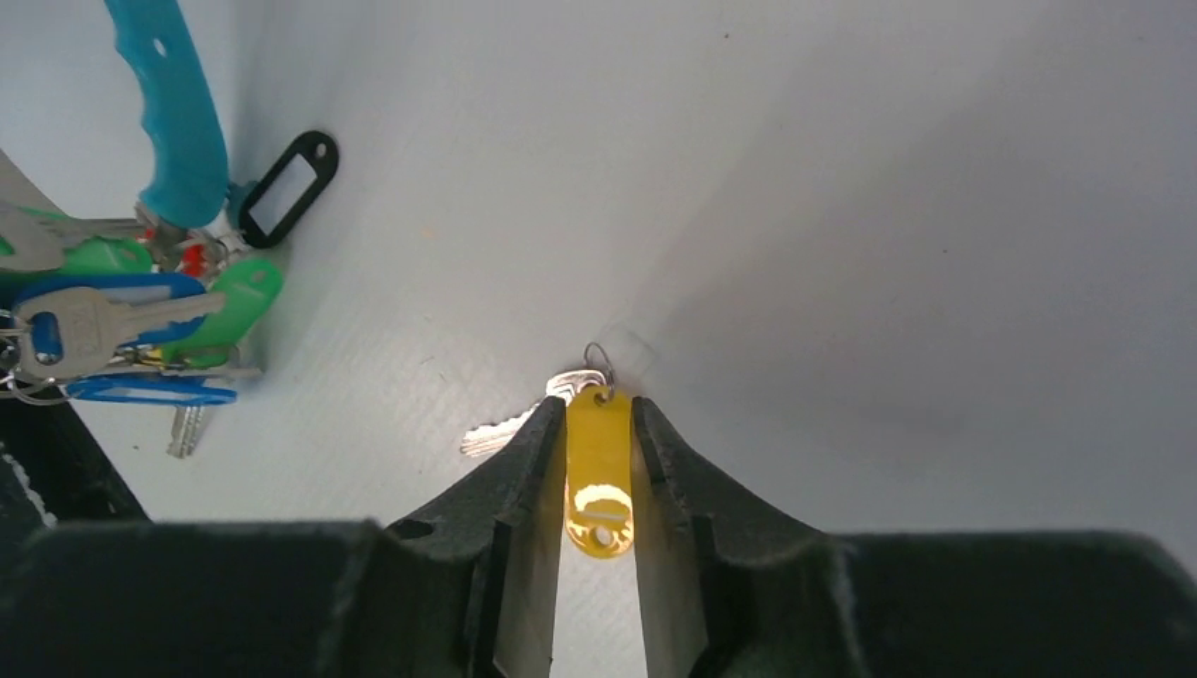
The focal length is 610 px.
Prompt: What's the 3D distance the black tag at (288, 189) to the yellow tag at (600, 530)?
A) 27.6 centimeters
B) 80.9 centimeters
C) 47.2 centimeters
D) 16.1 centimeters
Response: D

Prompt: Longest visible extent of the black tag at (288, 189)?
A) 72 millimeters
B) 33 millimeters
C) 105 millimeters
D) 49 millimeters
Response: D

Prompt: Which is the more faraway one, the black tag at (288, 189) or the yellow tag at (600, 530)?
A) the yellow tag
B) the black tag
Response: B

